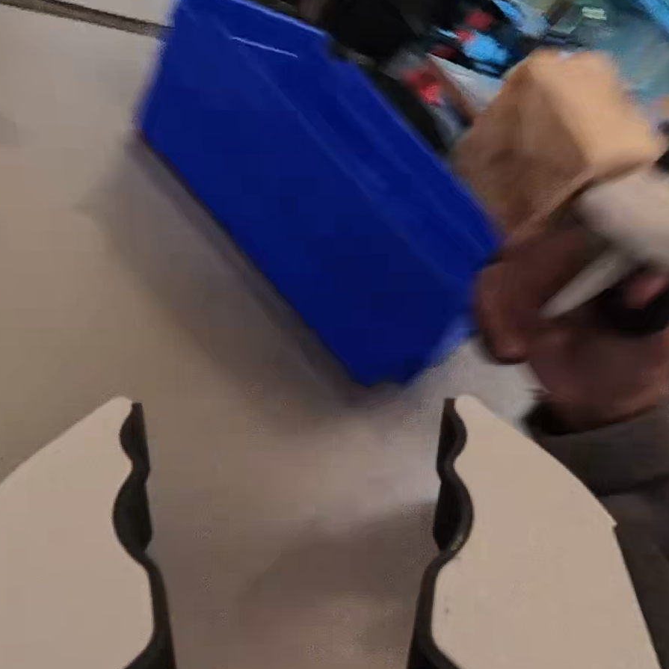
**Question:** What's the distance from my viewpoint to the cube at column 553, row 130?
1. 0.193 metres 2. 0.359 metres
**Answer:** 1. 0.193 metres

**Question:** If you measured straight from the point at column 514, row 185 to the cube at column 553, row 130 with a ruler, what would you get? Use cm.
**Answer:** 1.9 centimetres

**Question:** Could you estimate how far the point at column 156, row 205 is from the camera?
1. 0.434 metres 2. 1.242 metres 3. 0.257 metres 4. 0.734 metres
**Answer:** 1. 0.434 metres

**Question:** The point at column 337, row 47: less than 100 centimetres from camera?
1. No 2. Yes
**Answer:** 1. No

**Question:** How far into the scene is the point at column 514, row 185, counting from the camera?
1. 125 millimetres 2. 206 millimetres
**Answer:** 2. 206 millimetres

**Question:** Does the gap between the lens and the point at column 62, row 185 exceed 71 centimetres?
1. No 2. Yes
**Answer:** 1. No

